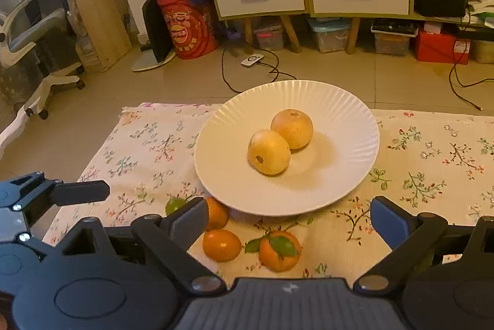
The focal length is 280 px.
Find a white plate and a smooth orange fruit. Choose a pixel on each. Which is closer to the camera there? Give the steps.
White plate: at (339, 156), depth ≈ 31.6 cm
Smooth orange fruit: at (269, 256), depth ≈ 23.8 cm
Comparison: 23.8 < 31.6
Closer: smooth orange fruit
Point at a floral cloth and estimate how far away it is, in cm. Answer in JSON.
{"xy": [458, 167], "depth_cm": 29.1}
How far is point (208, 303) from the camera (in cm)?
4.9
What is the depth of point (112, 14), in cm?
145.2
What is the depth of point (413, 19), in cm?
93.2
